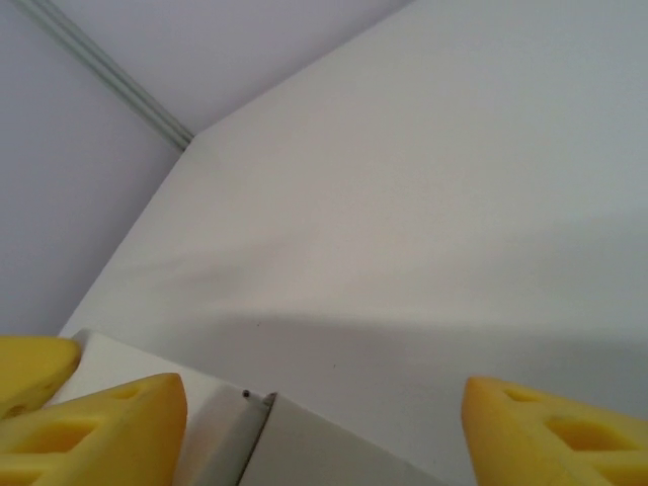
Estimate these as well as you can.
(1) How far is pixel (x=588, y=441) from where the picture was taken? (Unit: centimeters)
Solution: 7.2 centimeters
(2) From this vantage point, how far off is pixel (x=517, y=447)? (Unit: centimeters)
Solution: 7.0 centimeters
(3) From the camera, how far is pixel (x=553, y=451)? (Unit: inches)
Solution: 2.4 inches
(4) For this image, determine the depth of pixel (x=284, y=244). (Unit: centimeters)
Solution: 32.1 centimeters
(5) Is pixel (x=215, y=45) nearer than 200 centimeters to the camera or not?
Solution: yes
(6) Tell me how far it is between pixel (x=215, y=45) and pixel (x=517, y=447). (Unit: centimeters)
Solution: 72.1 centimeters
